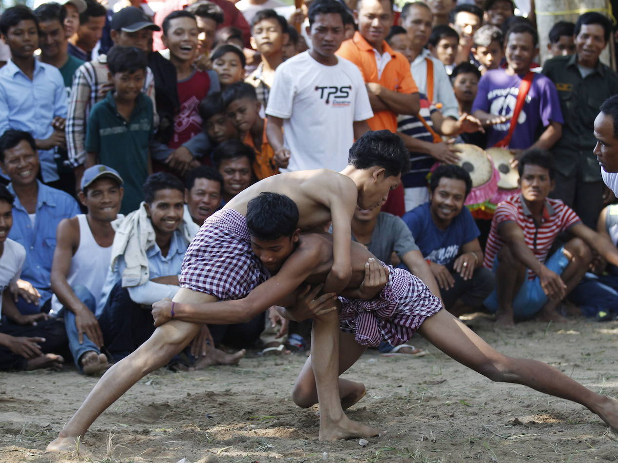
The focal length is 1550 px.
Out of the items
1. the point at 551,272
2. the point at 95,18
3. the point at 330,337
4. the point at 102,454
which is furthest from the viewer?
the point at 95,18

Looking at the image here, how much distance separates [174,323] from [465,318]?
7.27 metres

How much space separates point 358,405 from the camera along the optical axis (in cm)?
898

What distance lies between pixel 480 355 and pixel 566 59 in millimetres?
8224

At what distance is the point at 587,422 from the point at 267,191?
207 centimetres

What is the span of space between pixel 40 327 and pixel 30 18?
308 centimetres

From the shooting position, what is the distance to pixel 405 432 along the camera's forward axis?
7692 mm

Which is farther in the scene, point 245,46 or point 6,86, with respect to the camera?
point 245,46

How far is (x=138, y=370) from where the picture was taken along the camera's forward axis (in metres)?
7.11

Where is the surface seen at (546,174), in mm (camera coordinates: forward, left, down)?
(13377, -2050, -488)

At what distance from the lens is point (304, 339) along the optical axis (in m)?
12.4

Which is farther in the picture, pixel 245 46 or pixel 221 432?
pixel 245 46

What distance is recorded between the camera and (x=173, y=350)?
24.1 feet

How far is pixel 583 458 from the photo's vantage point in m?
6.85

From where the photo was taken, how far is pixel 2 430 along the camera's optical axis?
7.47 m

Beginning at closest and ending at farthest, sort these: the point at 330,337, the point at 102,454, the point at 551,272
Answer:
1. the point at 102,454
2. the point at 330,337
3. the point at 551,272

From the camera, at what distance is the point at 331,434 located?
24.8ft

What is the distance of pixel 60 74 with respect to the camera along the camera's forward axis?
13.2 metres

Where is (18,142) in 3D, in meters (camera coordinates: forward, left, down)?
(11.62, 2.17, -0.67)

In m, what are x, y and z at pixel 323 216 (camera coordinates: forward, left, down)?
(8.16, -0.08, -0.08)

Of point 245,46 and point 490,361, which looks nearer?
point 490,361

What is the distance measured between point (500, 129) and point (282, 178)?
6934 millimetres

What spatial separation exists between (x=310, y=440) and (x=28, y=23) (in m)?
6.17
